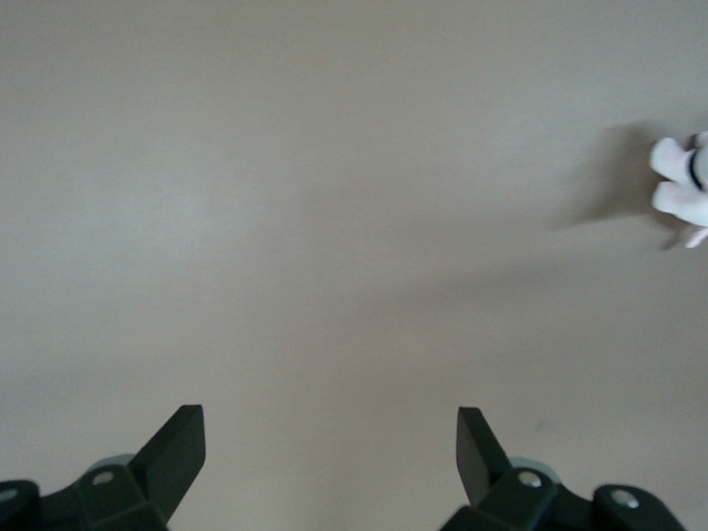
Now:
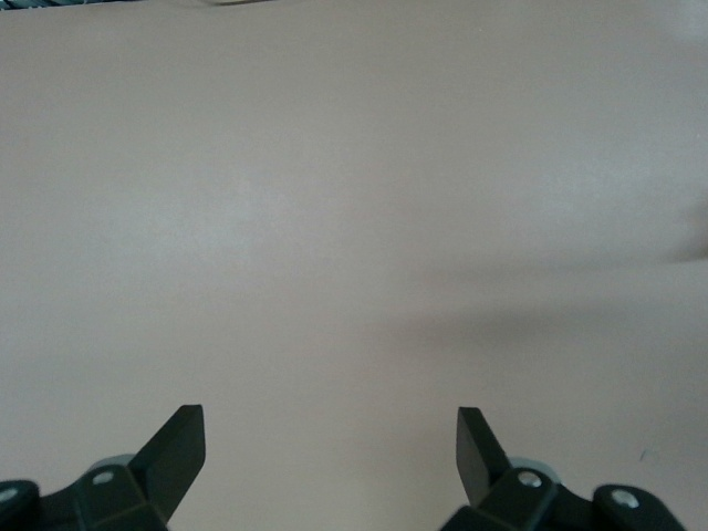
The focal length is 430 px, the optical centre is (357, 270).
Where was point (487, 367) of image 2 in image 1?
[374, 357]
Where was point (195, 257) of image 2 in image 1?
[46, 273]
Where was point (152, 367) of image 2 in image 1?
[16, 396]
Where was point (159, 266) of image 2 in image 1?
[7, 286]
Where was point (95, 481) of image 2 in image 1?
on the gripper
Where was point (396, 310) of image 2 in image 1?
[272, 307]
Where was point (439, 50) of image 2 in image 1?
[284, 21]
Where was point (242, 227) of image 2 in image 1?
[93, 236]
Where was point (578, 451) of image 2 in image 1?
hidden
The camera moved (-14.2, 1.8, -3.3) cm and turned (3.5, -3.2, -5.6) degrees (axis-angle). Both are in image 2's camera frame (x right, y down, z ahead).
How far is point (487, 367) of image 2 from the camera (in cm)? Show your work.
Same point in image 1: (374, 357)
Lens distortion: small
Corrected for the turn = (374, 357) rotated by (-3.5, 3.2, 5.6) degrees = (388, 387)
Disparity in x = 388 - 487 = -99 px
Pixels from centre = 388 - 357 = 31 px
Depth = (focal length * move right - pixels from centre * move ahead) / disparity = (430 * (-14.2) - 31 * (-3.3)) / (-99) = (-6106 - (-102.3)) / (-99) = -6003.7 / (-99) = 60.6 cm
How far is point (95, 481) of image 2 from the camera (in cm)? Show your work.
Same point in image 1: it moves with the camera, so can't triangulate
Depth by eye: about 10.5 cm
